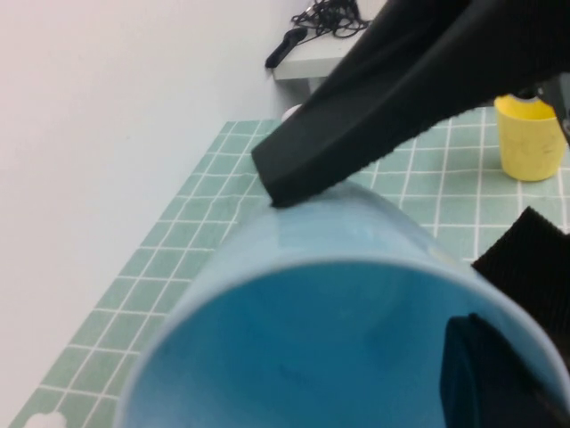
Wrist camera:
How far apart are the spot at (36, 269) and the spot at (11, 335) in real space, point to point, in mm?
about 65 millimeters
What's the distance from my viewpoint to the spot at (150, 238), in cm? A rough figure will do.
about 65 centimeters
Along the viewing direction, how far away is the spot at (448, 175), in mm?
about 635 millimeters
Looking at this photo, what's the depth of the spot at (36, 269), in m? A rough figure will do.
about 0.53 meters
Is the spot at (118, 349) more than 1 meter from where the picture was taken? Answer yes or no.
no
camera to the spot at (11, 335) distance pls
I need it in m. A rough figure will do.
about 0.51 meters
